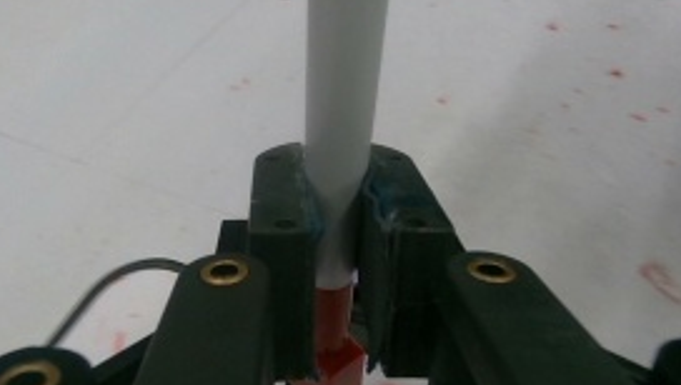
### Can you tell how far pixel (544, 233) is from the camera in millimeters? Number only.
173

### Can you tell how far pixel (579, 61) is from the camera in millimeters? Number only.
239

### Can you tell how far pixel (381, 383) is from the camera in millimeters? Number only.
133

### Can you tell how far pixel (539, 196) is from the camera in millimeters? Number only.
184

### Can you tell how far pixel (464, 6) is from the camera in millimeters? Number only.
271

